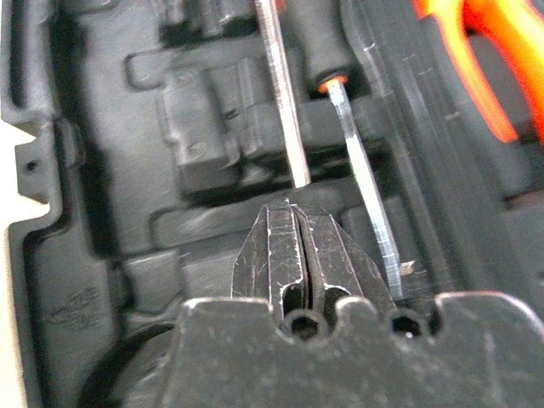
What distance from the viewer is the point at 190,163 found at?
0.374 ft

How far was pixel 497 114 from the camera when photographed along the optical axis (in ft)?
0.412

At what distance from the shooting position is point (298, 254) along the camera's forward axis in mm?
71

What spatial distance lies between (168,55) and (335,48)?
0.067 metres

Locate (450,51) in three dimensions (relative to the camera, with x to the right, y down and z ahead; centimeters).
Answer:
(6.8, -5.7, 12.7)

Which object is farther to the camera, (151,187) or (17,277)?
(151,187)

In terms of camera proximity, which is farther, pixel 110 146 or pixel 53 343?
pixel 110 146

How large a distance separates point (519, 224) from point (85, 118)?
0.161 m

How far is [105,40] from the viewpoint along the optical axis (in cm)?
13.9

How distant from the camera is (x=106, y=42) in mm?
139

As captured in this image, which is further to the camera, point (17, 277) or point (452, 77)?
point (452, 77)

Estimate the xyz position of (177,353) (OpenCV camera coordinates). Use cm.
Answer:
(-1.2, 1.9, 4.3)

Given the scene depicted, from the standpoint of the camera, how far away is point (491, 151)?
11.9cm

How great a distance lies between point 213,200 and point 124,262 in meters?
0.037

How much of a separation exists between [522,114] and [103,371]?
17.2 cm

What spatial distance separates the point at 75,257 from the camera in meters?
0.106

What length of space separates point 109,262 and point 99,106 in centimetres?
6.2

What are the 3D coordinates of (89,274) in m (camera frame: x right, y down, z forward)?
(-0.056, 0.023, 0.105)

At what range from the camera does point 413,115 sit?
0.117 meters

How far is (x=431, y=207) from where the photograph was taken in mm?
113

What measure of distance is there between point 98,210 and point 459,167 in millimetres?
123
